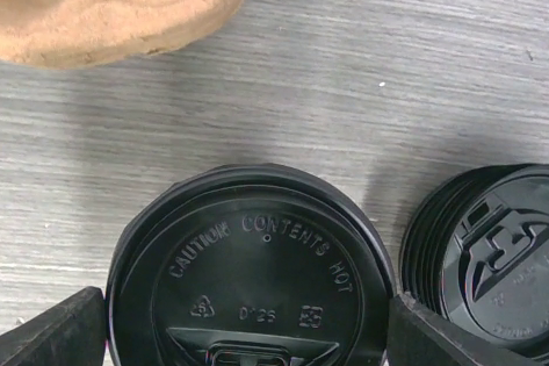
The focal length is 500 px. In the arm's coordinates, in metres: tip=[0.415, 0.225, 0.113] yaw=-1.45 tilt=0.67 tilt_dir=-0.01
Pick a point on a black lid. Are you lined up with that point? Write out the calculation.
Black lid: pixel (245, 307)
Where the gripper would land if it went straight down: (246, 304)
Gap right in the picture ≈ -0.001 m
Gap up in the picture ≈ 0.002 m
Picture right, in the arm's axes = (cos(yaw), sin(yaw)) = (cos(-1.45), sin(-1.45)) = (0.121, -0.993)
Picture up, in the arm's axes = (-sin(yaw), cos(yaw)) = (0.993, 0.121)
Move = gap right * picture right + gap up * picture up = -0.001 * (0.121, -0.993) + 0.002 * (0.993, 0.121) = (0.002, 0.001) m
Goal = tip + move = (0.415, 0.225) + (0.002, 0.001) = (0.417, 0.226) m
Distance to move = sqrt(0.002^2 + 0.001^2) = 0.002 m
Lined up (within 0.02 m)? 0.002 < 0.02, so yes
